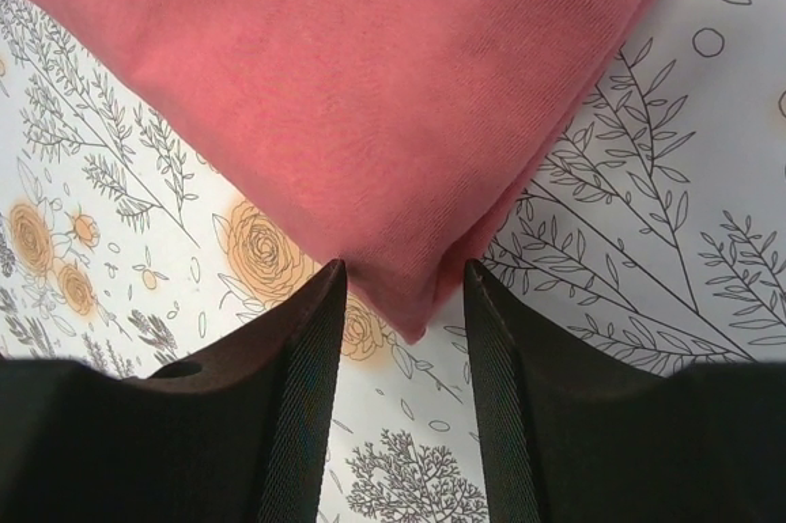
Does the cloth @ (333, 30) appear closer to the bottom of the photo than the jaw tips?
No.
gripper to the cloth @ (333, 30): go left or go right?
For the cloth @ (333, 30), it's left.
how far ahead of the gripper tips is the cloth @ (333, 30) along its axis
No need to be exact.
5 centimetres forward.
